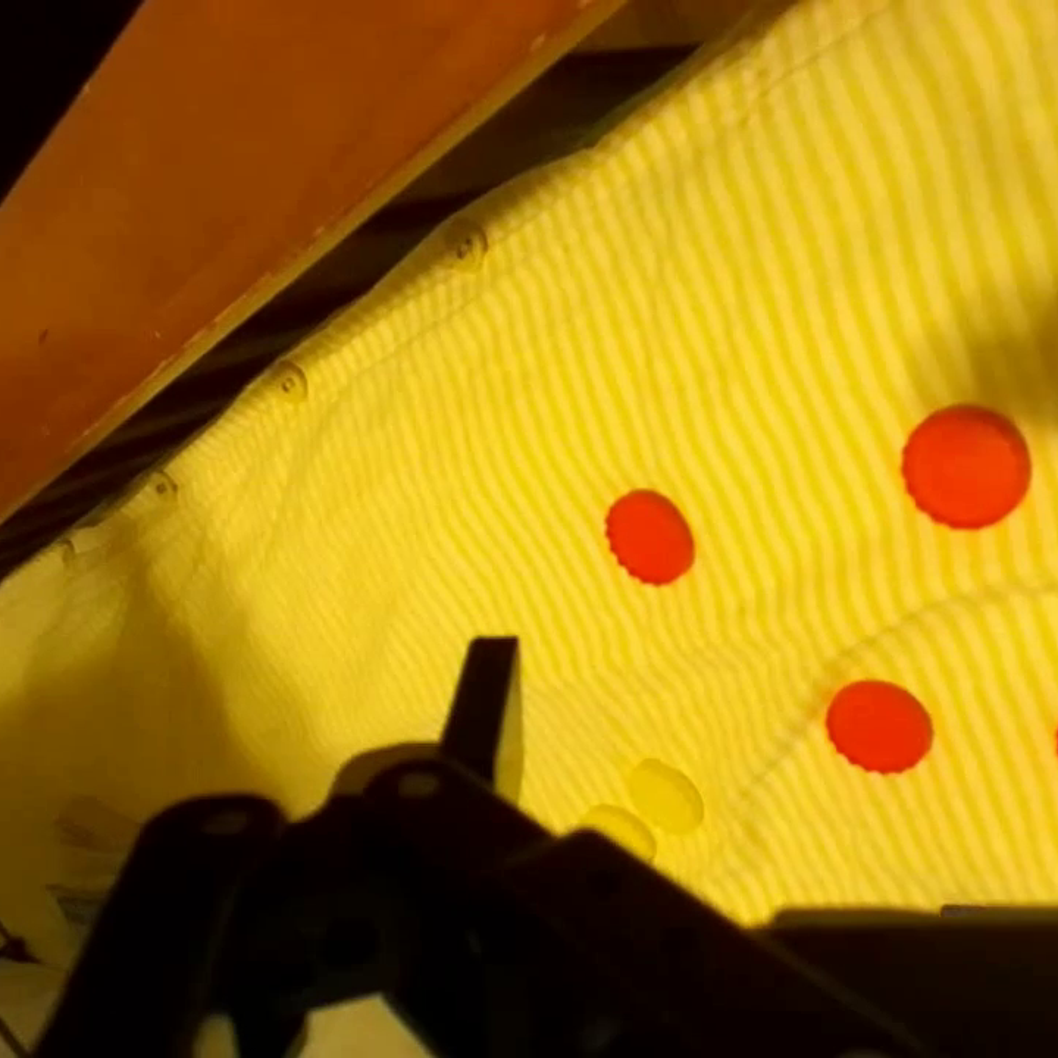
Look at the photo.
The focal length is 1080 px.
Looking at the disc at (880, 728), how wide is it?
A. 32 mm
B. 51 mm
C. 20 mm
A
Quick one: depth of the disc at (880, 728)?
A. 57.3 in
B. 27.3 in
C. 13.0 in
C
